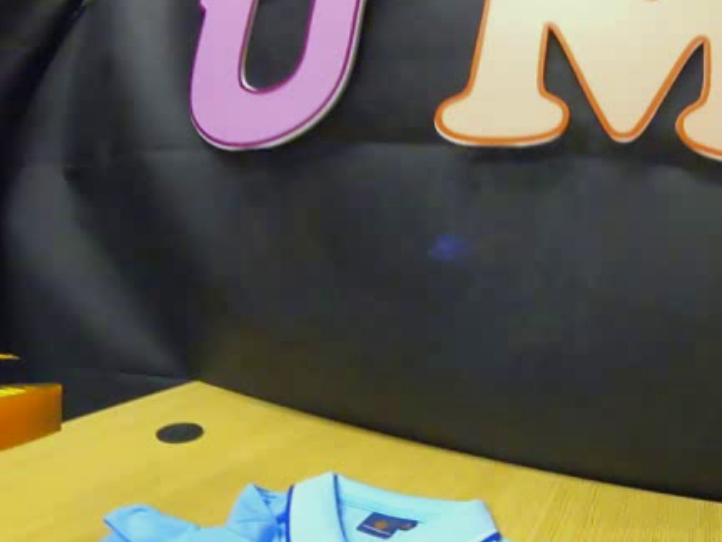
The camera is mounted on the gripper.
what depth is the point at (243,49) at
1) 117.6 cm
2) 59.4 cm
2
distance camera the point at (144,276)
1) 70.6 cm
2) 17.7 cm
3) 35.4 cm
1
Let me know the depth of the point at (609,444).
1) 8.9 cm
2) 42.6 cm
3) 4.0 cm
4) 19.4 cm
2
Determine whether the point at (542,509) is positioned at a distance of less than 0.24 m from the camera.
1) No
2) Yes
1
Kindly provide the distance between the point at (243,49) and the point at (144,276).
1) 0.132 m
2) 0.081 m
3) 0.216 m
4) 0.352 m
4
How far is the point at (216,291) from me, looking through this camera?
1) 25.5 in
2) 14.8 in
1
